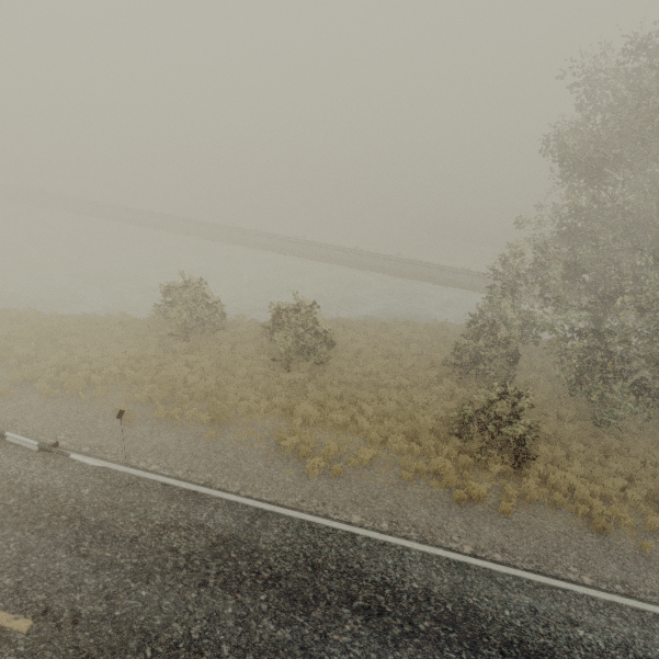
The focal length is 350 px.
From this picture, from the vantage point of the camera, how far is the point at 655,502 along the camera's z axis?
1205cm

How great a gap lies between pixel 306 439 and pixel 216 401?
12.0 ft

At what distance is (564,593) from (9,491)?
13631 mm

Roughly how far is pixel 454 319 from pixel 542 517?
54.6 feet

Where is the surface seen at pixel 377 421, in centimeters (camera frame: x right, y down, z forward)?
(188, 360, 1379)

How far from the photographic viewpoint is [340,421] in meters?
13.0

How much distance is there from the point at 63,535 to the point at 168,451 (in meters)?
3.20

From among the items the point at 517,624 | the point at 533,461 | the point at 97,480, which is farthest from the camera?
the point at 533,461

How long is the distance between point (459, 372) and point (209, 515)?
1300 cm

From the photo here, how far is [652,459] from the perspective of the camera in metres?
13.7

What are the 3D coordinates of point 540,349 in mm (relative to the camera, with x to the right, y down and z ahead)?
(12636, 1175, 21274)

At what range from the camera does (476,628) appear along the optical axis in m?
7.45

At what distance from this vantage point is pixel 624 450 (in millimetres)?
13982

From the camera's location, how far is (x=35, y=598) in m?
6.70

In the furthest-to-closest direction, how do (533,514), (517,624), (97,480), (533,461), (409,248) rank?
(409,248) > (533,461) > (533,514) > (97,480) > (517,624)

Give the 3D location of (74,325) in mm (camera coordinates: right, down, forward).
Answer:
(-12304, -218, 16713)

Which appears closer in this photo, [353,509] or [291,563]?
[291,563]

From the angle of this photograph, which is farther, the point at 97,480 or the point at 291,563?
the point at 97,480

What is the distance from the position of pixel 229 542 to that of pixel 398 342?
13.9 meters

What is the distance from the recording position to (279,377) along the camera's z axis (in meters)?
14.8

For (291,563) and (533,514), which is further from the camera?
(533,514)
